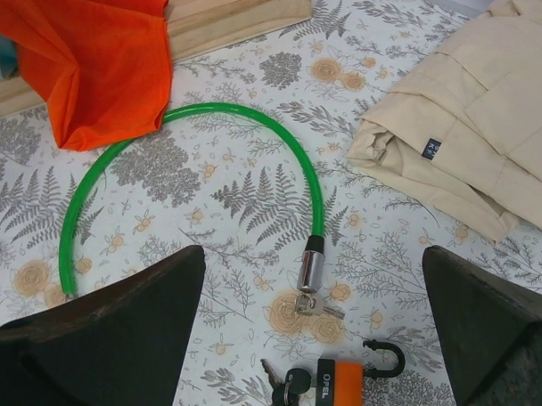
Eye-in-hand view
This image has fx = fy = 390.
Any idea how far the spot at pixel (291,129) is from the spot at pixel (193,130) in centimetres? Answer: Around 12.4 centimeters, point to point.
Find the distance between the spot at pixel (381,85) and the camera. (Unit: centimetres) Answer: Approximately 48.5 centimeters.
the camera and the spot at pixel (541,399) more than 3.5 centimeters apart? Answer: yes
Does the camera see the spot at pixel (489,332) at a greater distance than the spot at pixel (4,185)? Answer: no
The spot at pixel (335,339) — depth in centimetres? Answer: I'd say 37.7 centimeters.
